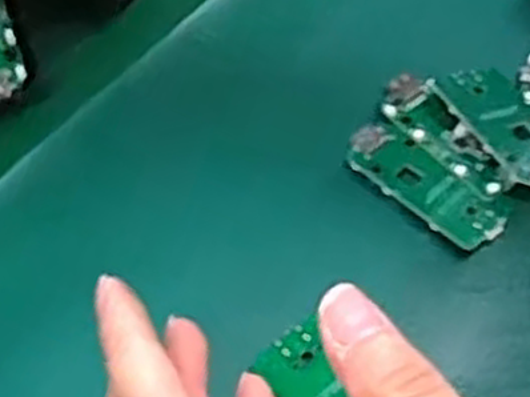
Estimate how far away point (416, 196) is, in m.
0.370
